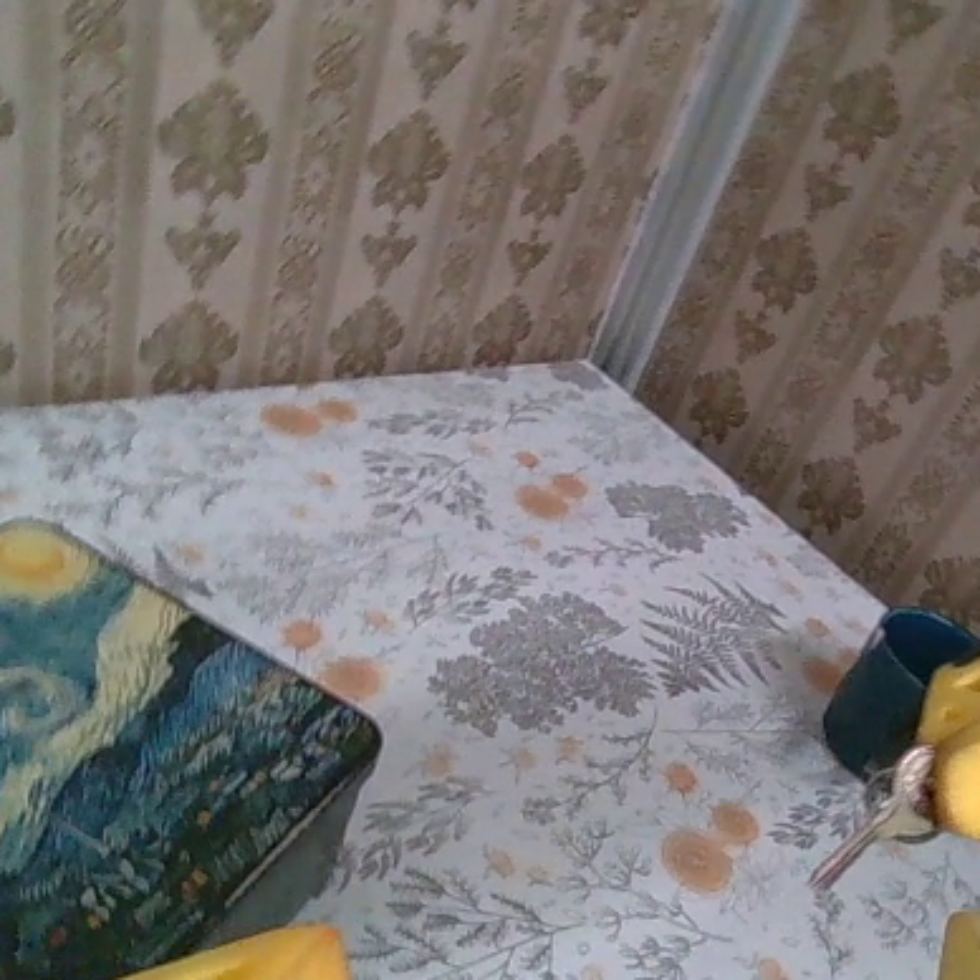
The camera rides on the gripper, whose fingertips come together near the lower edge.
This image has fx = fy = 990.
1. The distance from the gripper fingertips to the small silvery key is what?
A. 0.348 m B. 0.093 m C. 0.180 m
B
